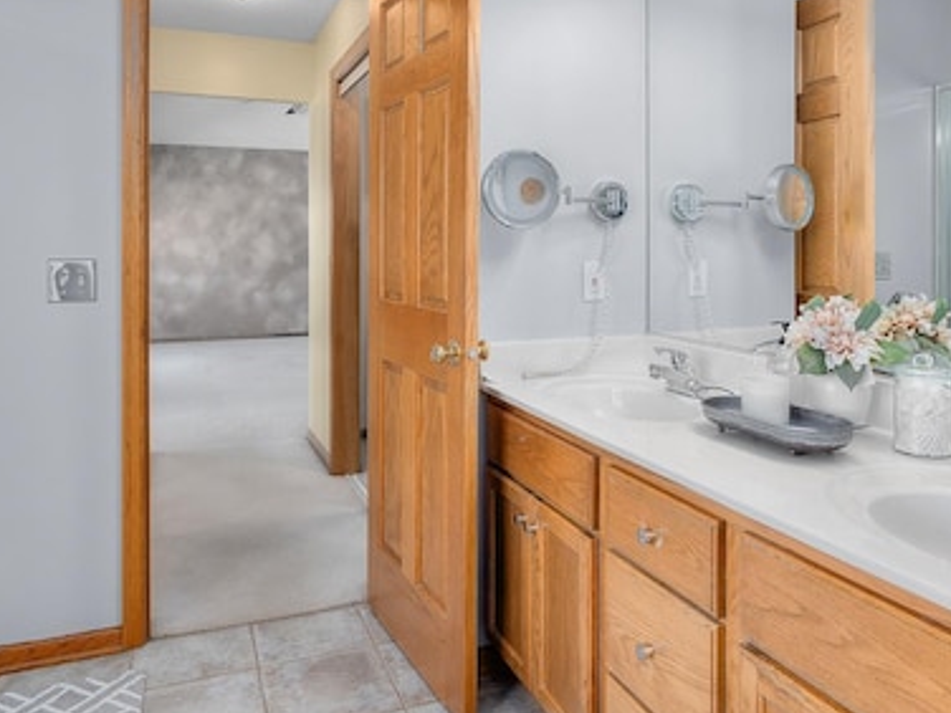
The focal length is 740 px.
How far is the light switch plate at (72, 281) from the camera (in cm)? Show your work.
Opposite edges: (48, 281), (97, 281)
Actual size: about 14.9 cm
Apparent size = 97 - 48 = 49 px
Depth = focal length * actual size / apparent size = 740 * 14.9 / 49 = 225.0 cm
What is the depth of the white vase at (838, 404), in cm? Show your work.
Opposite edges: (793, 399), (872, 402)
Actual size: about 16.5 cm
Apparent size = sqrt((872 - 793)^2 + (402 - 399)^2) = 79 px
Depth = focal length * actual size / apparent size = 740 * 16.5 / 79 = 154.6 cm
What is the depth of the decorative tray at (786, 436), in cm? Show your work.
Opposite edges: (700, 405), (851, 440)
Actual size: about 28.8 cm
Apparent size = sqrt((851 - 700)^2 + (440 - 405)^2) = 155 px
Depth = focal length * actual size / apparent size = 740 * 28.8 / 155 = 137.5 cm
